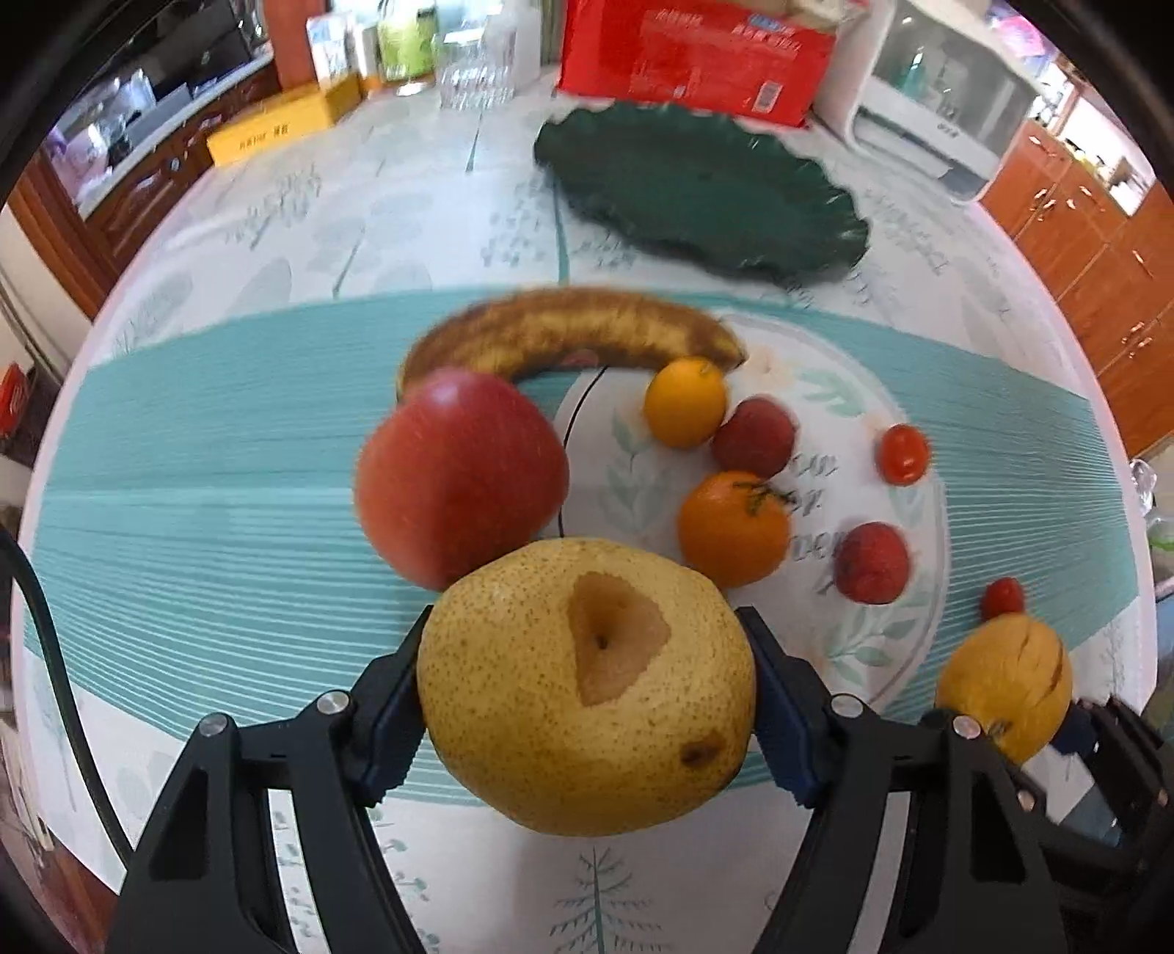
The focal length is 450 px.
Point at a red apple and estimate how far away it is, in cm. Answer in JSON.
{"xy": [462, 475], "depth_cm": 10.8}
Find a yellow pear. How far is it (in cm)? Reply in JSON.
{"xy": [585, 677], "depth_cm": 7.3}
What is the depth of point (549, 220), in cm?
23.2
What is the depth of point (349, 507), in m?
0.162
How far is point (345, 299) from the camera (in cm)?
20.2
